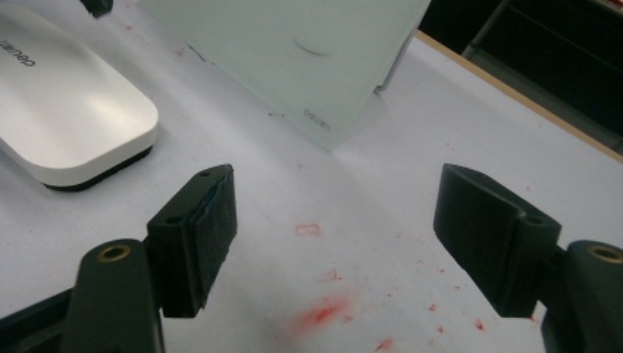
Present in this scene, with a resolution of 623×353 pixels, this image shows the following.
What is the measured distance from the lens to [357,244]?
176 millimetres

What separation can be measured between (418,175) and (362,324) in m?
0.12

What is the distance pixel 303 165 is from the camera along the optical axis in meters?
0.20

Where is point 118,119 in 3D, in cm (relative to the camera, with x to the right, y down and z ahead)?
(-9.3, -2.7, 15.3)

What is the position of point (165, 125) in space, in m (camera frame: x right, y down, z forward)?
(-0.086, -0.030, 0.188)

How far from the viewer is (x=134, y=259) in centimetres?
6.4

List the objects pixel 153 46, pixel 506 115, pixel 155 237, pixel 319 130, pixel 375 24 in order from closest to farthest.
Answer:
pixel 155 237, pixel 375 24, pixel 319 130, pixel 153 46, pixel 506 115

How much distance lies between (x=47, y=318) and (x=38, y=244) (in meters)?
0.09

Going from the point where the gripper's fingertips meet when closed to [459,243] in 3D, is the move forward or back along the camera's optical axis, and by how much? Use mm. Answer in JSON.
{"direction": "back", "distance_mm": 19}

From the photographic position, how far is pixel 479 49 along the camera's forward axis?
1545 mm

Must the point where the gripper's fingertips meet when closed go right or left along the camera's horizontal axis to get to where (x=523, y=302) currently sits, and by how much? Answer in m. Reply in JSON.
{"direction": "right", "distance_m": 0.042}

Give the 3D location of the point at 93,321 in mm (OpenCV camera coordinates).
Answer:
(-34, 23, 50)

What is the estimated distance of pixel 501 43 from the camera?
1.49 meters

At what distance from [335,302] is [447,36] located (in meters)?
1.76

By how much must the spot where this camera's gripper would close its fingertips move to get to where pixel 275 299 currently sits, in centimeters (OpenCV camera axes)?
(-2.5, 4.9, 3.1)

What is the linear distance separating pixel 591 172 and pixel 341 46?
30.8 cm

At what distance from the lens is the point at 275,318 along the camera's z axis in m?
0.14

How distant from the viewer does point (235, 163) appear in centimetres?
18.6

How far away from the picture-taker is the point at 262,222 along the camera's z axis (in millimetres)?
167

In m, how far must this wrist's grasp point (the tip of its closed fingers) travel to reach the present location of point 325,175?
0.09

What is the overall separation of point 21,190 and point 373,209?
17.6 cm

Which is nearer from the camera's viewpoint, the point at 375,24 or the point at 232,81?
the point at 375,24

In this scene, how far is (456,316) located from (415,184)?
0.295 ft

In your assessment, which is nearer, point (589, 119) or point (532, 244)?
point (532, 244)

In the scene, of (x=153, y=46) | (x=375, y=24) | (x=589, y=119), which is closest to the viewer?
(x=375, y=24)

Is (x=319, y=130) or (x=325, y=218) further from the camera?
(x=319, y=130)

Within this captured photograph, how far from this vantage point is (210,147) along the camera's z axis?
18.9 centimetres
